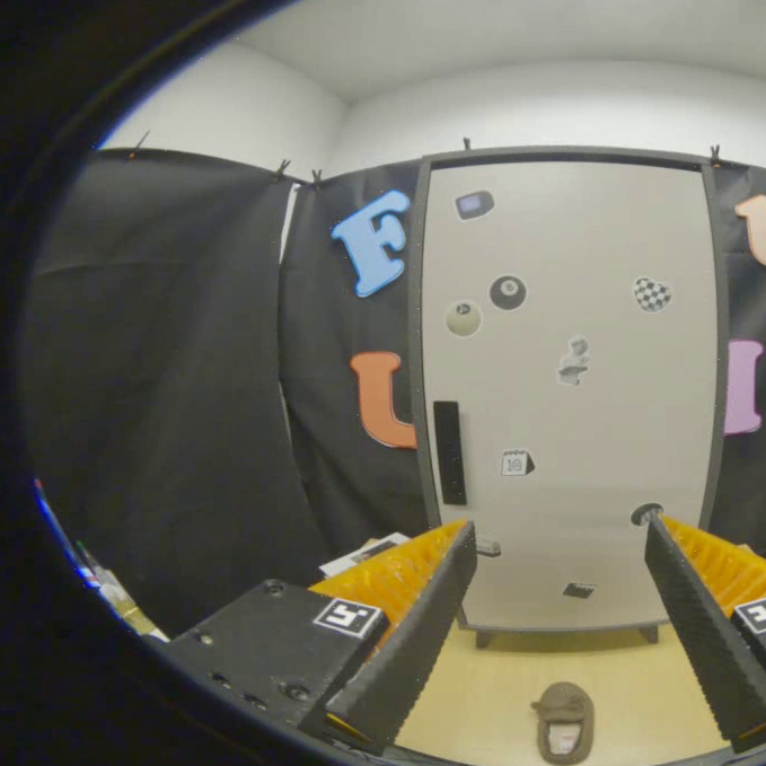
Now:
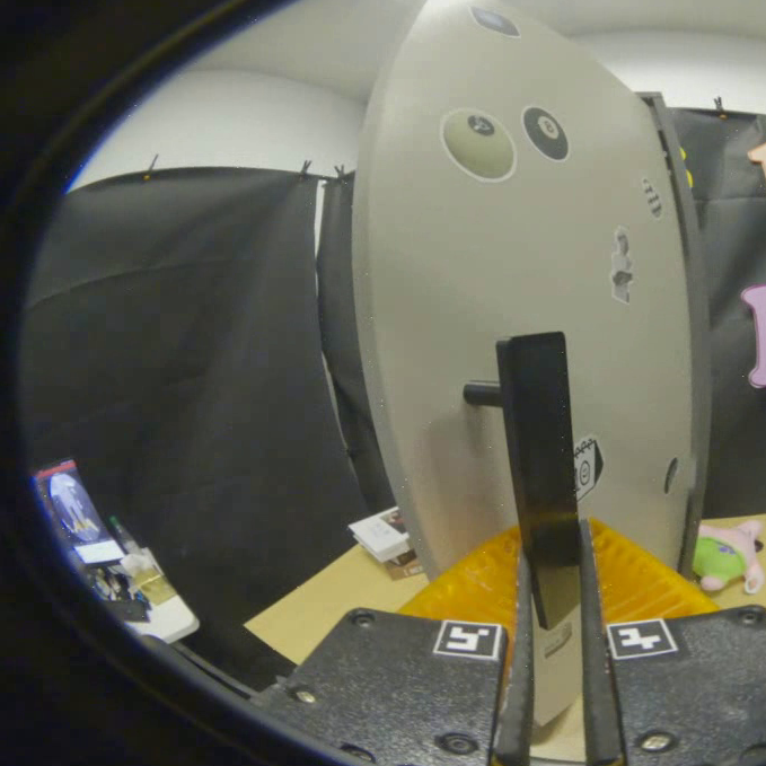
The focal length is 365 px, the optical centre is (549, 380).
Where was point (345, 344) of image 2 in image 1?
[309, 366]
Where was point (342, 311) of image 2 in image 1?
[308, 334]
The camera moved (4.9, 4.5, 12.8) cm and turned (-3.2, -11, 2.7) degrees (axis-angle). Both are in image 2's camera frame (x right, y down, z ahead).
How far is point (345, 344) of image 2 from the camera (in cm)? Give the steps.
Same point in image 1: (309, 366)
Lens distortion: too large to triangulate
Depth ≈ 97.2 cm
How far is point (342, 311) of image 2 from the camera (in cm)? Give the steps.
Same point in image 1: (308, 334)
Lens distortion: too large to triangulate
Depth ≈ 96.1 cm
